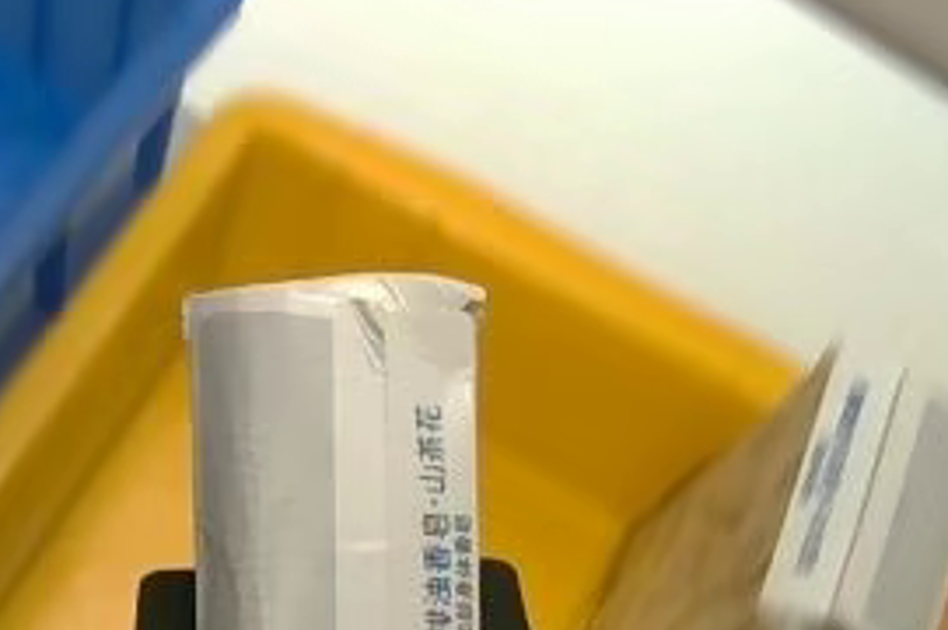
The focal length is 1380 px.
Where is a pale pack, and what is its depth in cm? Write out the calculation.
Pixel: (334, 530)
Endpoints: (199, 583), (479, 581)
Span in the image = √((479 − 199)² + (583 − 581)²) = 280 px
Actual span ≈ 3.2 cm
Distance = focal length × actual span / span in the image = 1380 × 3.2 / 280 = 15.8 cm
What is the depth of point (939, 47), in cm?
42.3
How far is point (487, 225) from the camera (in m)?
0.287
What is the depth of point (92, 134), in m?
0.286
